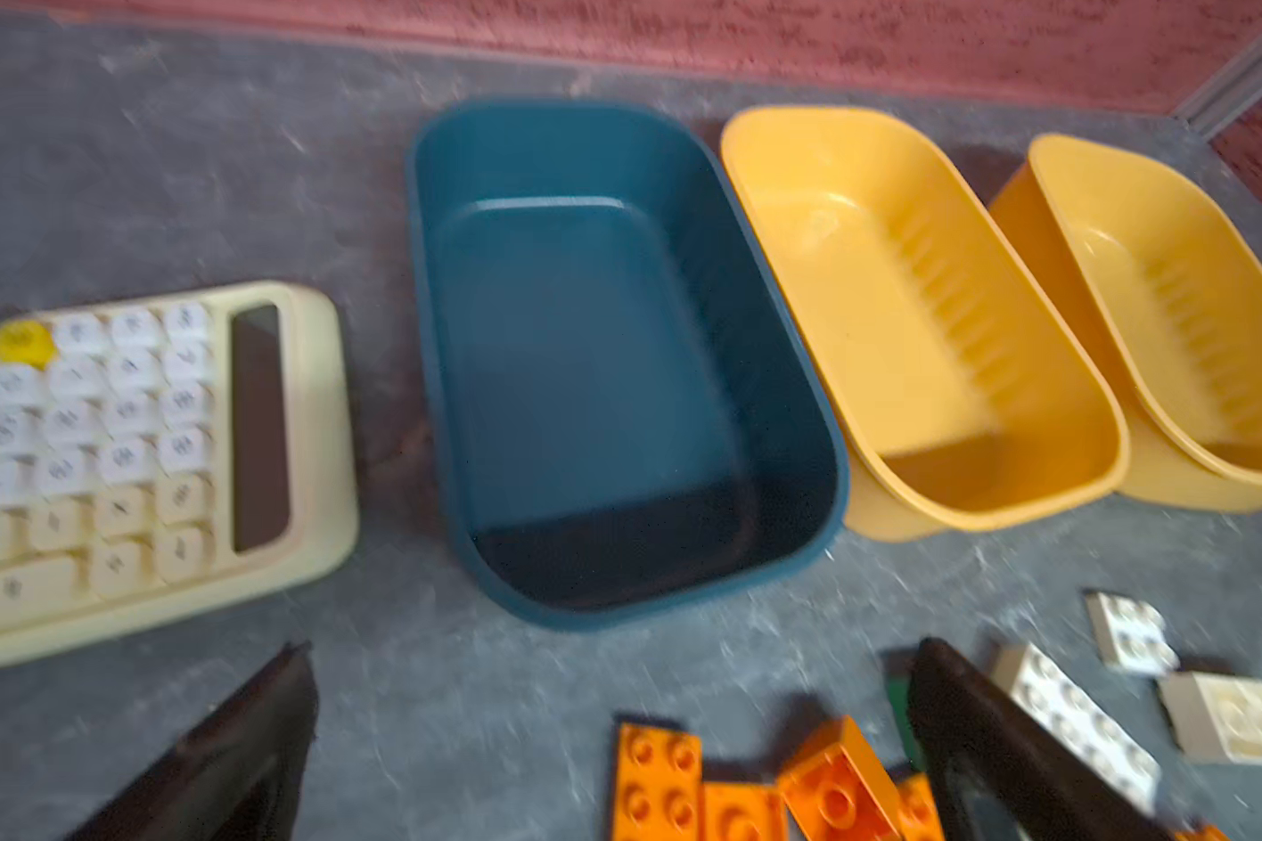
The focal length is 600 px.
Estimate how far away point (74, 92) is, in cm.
33.5
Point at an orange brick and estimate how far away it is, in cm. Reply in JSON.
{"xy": [657, 784], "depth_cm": 22.6}
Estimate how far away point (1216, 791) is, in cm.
28.0
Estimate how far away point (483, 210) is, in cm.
34.6
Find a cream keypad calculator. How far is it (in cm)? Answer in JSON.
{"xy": [151, 494], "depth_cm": 22.1}
